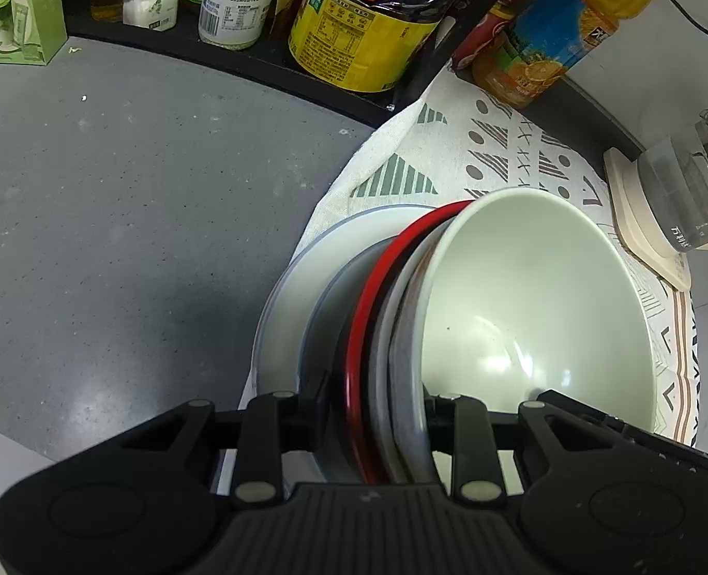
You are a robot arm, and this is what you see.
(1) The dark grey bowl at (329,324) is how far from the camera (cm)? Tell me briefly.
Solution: In this image, the depth of the dark grey bowl at (329,324) is roughly 18 centimeters.
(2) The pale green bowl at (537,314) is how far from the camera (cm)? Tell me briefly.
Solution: In this image, the depth of the pale green bowl at (537,314) is roughly 19 centimeters.
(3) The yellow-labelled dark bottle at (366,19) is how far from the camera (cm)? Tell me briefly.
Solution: In this image, the depth of the yellow-labelled dark bottle at (366,19) is roughly 20 centimeters.
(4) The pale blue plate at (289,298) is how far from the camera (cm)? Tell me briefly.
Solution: In this image, the depth of the pale blue plate at (289,298) is roughly 18 centimeters.
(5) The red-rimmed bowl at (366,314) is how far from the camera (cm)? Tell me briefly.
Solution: In this image, the depth of the red-rimmed bowl at (366,314) is roughly 13 centimeters.
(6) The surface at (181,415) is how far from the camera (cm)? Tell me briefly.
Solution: In this image, the depth of the surface at (181,415) is roughly 9 centimeters.
